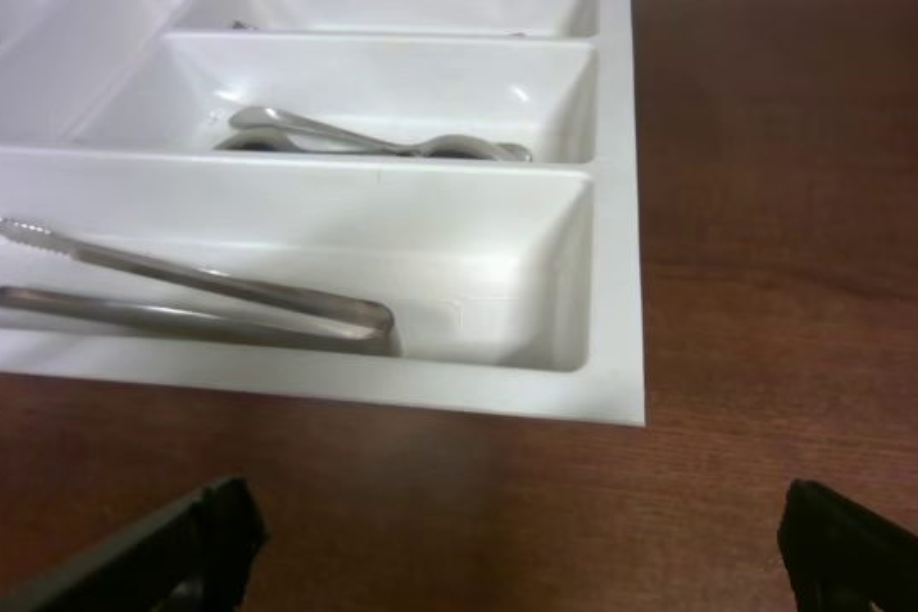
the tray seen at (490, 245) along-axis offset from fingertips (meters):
0.170
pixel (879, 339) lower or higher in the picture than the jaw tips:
higher
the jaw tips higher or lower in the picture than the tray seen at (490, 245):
lower
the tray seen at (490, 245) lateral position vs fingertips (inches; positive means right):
-0.5
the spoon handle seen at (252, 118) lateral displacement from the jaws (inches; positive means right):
-6.1
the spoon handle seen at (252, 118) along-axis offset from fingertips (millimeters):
264
